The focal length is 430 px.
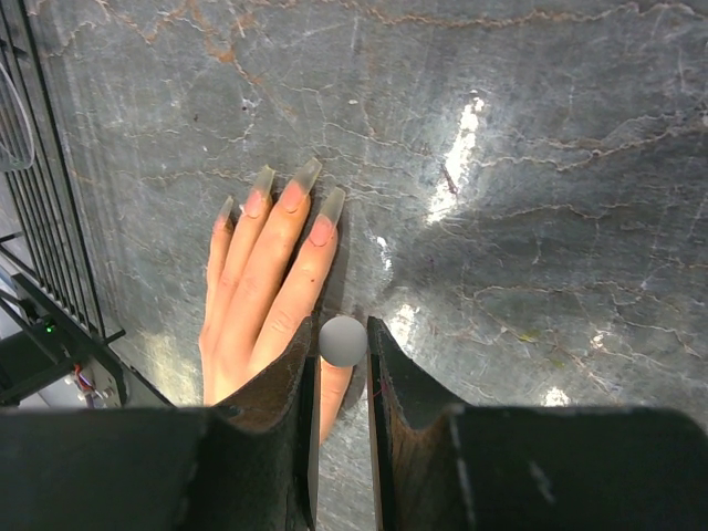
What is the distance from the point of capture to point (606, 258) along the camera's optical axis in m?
0.116

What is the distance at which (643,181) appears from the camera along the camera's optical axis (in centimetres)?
10.4

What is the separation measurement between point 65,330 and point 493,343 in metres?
0.445

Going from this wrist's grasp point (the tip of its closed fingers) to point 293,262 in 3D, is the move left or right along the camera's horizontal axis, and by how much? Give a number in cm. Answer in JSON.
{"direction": "left", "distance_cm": 2.3}

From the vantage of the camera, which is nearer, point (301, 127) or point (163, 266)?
point (301, 127)

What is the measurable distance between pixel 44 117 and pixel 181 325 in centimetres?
14.9

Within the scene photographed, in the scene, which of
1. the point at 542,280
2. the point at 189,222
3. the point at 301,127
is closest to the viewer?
the point at 542,280

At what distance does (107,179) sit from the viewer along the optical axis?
0.264m

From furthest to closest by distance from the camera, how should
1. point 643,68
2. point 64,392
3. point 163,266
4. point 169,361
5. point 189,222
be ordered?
point 64,392 → point 169,361 → point 163,266 → point 189,222 → point 643,68

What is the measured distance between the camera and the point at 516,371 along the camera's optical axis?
0.485ft

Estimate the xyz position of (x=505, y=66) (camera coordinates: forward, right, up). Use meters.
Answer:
(0.111, 0.039, 0.052)

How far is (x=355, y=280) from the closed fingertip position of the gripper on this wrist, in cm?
3.0

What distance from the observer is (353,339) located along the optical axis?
134 millimetres

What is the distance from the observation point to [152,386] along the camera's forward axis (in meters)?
0.383

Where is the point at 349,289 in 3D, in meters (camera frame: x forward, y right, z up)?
(0.179, -0.001, -0.009)

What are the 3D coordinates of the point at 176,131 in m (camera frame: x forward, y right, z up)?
(0.203, -0.083, 0.064)

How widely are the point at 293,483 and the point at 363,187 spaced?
0.362ft

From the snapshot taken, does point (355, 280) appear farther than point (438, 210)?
Yes

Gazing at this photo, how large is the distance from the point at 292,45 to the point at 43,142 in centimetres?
21.3

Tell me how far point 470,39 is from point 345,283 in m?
0.100

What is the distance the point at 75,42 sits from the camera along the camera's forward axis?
0.728 ft

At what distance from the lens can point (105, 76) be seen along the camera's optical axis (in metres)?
0.219

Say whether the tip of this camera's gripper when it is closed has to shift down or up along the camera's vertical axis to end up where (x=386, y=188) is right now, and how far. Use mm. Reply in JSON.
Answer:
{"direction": "up", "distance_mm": 47}

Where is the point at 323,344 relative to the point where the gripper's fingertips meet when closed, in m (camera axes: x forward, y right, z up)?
(-0.016, -0.007, -0.003)

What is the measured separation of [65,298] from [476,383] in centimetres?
36.3

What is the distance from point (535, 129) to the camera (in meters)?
0.113

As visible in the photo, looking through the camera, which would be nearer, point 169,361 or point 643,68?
point 643,68
